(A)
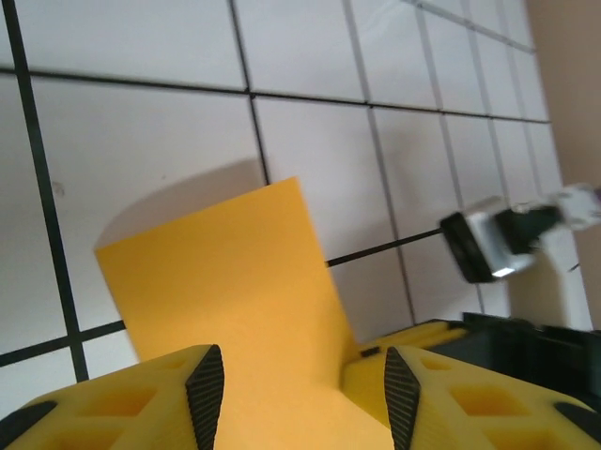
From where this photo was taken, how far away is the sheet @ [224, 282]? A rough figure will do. approx. 170 mm
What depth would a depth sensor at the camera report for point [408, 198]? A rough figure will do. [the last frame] approx. 278 mm
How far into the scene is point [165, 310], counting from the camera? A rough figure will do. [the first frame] approx. 156 mm
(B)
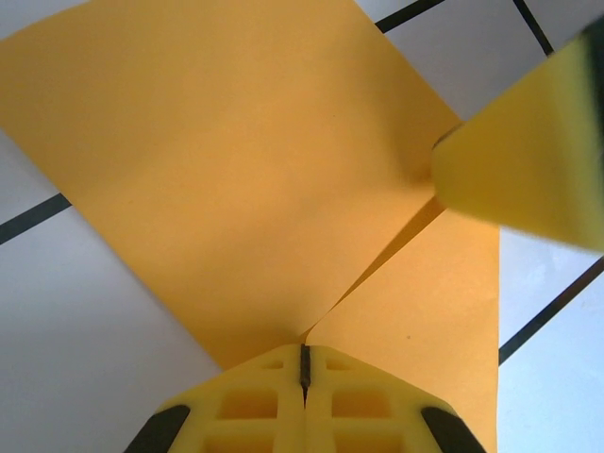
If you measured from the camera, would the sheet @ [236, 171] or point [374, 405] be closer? point [374, 405]
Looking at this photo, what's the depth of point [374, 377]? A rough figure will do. approx. 74 mm
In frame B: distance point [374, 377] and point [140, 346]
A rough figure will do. approx. 54 mm
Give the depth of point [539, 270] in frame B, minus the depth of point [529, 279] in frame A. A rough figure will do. -73 mm
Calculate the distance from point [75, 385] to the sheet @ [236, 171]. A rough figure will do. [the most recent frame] approx. 63 mm
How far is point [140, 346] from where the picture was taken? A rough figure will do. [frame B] approx. 88 mm
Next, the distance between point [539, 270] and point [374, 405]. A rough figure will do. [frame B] approx. 76 mm
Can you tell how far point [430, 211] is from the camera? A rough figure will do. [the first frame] approx. 294 mm
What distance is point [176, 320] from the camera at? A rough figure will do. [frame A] approx. 158 mm
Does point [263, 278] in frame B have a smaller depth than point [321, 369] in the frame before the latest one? yes
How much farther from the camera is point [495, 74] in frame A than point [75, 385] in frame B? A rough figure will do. 334 mm
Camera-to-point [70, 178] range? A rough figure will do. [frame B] approx. 88 mm
